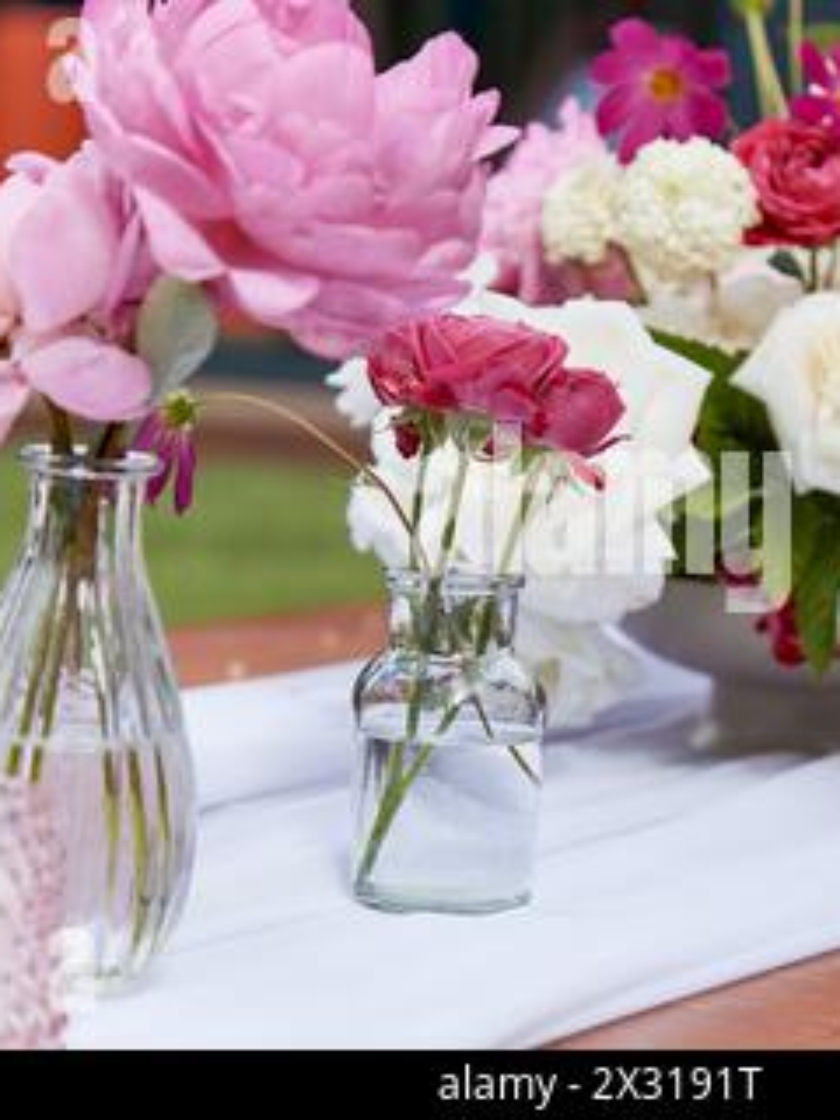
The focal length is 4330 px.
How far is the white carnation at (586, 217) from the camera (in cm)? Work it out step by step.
Edge pixels: (594, 155), (581, 265)
Real span ≈ 4.2 cm
Span in the image = √((594 - 581)² + (265 - 155)²) = 111 px
Distance = focal length × real span / span in the image = 4330 × 4.2 / 111 = 163.8 cm
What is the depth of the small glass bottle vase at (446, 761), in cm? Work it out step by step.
Edge pixels: (449, 570), (446, 913)
Real span ≈ 10.6 cm
Span in the image = √((449 - 446)² + (913 - 570)²) = 343 px
Distance = focal length × real span / span in the image = 4330 × 10.6 / 343 = 133.8 cm
